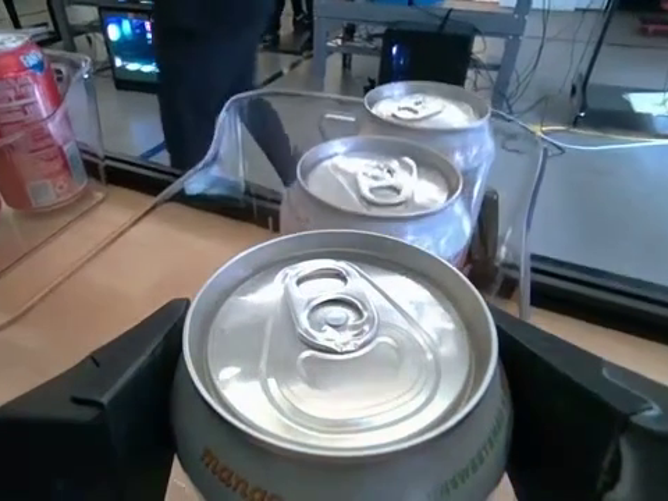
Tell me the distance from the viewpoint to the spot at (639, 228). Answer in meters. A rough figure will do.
The spot at (639, 228) sits about 1.9 metres away.

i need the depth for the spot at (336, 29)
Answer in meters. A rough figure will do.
Approximately 3.1 metres.

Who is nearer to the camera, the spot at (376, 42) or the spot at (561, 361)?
Going with the spot at (561, 361).

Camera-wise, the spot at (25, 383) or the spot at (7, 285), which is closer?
That's the spot at (25, 383).

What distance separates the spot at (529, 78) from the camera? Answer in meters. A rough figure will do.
Looks like 3.1 metres.

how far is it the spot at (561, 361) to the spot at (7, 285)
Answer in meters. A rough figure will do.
Straight line: 0.3 metres.

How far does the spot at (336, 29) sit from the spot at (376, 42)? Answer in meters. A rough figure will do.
About 0.3 metres apart.

